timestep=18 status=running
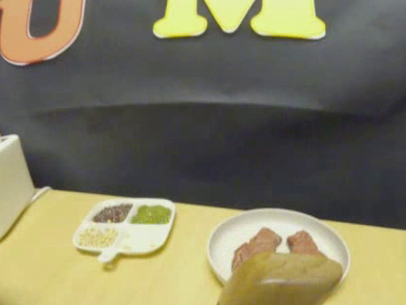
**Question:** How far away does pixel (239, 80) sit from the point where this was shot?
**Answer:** 0.632 meters.

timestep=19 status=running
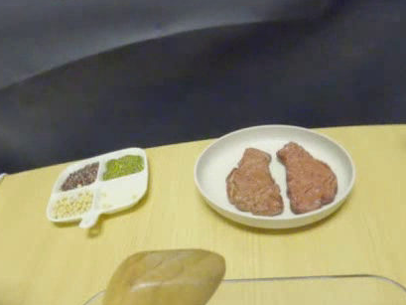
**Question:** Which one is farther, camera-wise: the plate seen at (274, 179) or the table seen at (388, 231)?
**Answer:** The plate.

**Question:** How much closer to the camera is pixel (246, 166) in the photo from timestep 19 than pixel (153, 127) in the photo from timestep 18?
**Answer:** 0.247 meters.

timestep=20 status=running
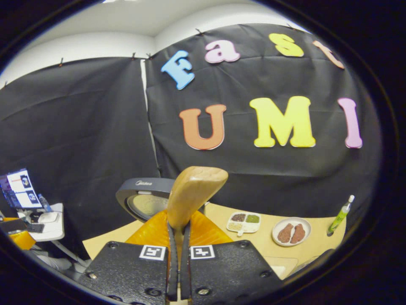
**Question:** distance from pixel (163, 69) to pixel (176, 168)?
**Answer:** 0.894 meters.

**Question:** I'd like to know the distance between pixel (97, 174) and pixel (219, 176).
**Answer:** 1.203 meters.

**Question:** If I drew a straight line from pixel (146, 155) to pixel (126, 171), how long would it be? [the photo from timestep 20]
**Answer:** 0.221 meters.

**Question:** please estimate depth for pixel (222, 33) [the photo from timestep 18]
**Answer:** 0.617 meters.

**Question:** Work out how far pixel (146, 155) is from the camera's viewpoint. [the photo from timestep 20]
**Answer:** 1.027 meters.

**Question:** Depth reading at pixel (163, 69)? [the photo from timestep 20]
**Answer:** 0.847 meters.

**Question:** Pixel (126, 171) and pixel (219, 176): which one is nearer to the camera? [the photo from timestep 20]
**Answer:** Pixel (219, 176).

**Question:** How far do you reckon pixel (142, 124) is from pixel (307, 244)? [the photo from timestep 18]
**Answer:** 0.459 meters.

